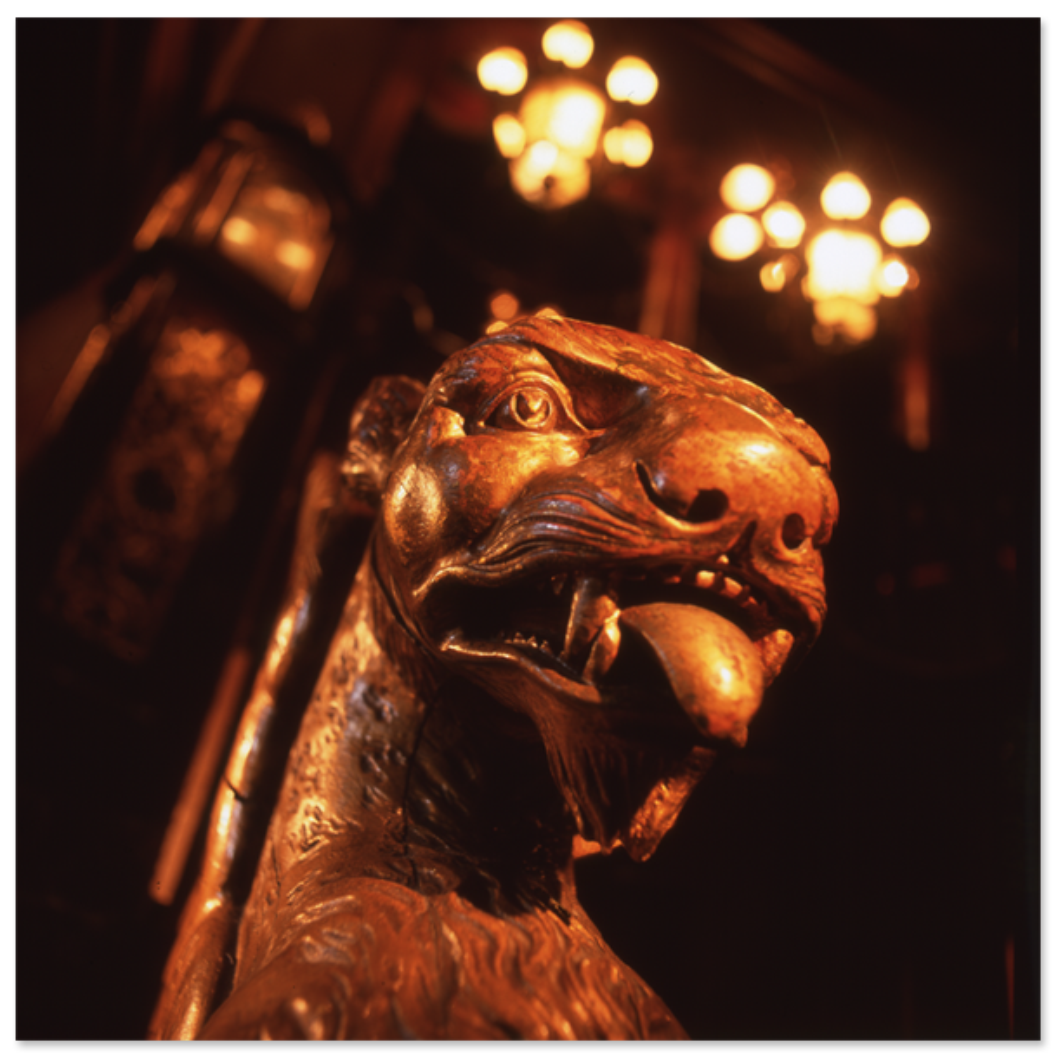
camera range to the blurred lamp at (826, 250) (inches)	139
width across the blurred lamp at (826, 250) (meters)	0.70
